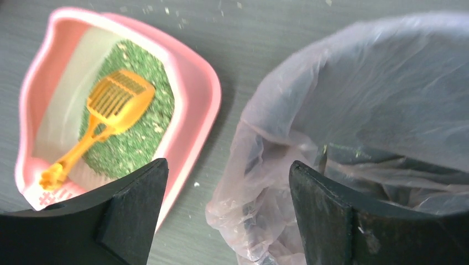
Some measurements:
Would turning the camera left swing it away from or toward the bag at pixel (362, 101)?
away from
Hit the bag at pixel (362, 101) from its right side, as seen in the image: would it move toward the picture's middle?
yes
